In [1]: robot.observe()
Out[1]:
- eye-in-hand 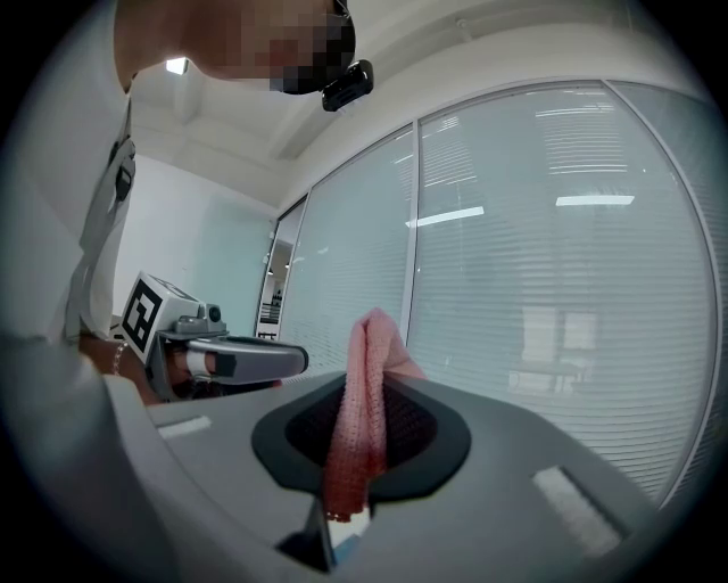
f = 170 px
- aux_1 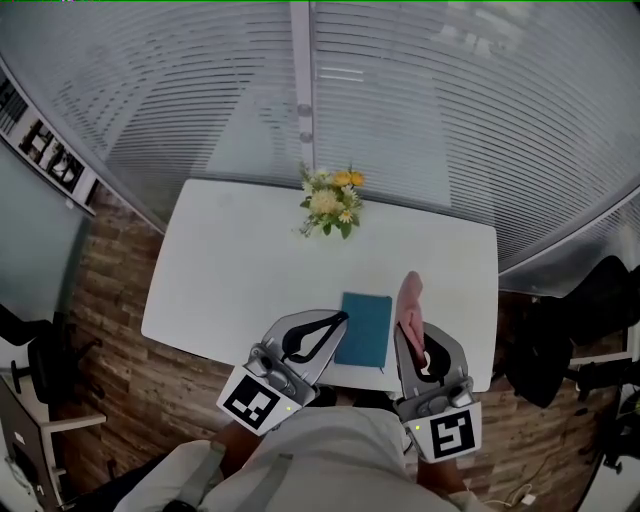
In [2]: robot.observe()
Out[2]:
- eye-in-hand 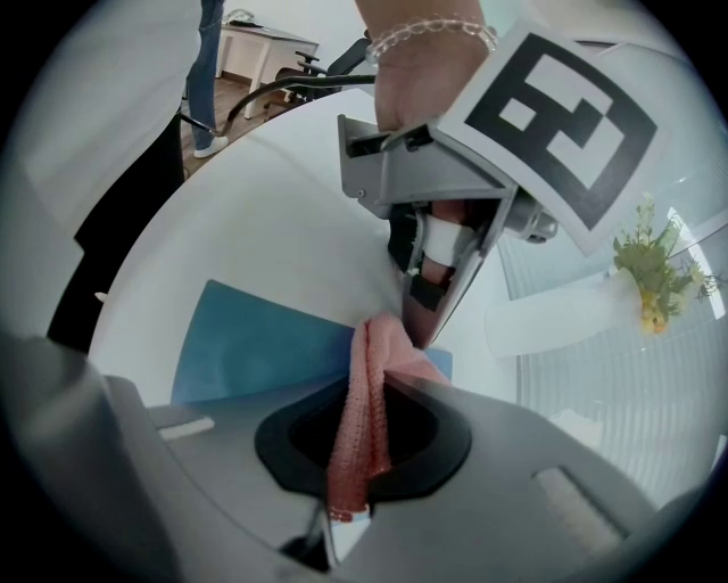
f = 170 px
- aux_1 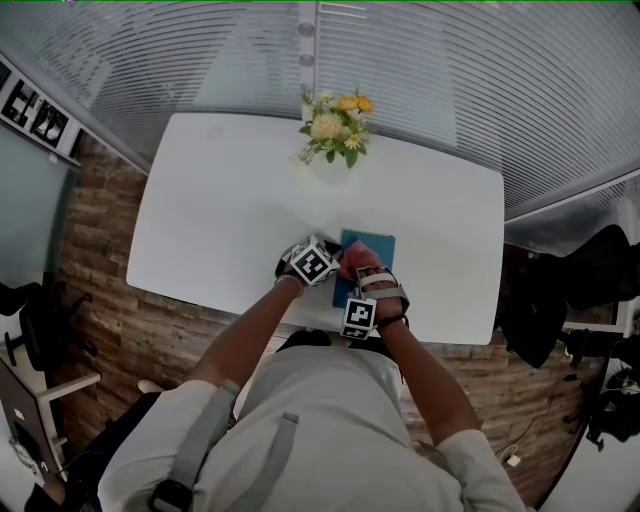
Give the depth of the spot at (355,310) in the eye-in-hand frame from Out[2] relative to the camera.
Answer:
13.5 cm
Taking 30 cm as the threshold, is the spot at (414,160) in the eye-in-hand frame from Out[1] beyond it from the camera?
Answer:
yes
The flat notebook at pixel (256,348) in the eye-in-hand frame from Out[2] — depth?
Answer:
8.3 cm
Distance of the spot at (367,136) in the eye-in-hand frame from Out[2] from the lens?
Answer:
11.4 cm
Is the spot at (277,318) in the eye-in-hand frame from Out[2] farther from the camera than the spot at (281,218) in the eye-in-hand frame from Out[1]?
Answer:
no
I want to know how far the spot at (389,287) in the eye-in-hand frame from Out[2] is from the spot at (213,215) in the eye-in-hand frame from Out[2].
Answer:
15.6 cm
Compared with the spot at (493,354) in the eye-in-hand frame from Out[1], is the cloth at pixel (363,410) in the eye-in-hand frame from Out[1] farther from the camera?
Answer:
no
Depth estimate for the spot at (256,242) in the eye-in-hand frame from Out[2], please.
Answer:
10.7 cm
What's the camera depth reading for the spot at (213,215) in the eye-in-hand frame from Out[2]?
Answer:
9.3 cm
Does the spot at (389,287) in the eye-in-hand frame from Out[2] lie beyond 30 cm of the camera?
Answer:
no
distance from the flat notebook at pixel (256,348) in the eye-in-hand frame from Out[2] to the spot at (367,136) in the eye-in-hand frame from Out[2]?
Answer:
17.1 cm
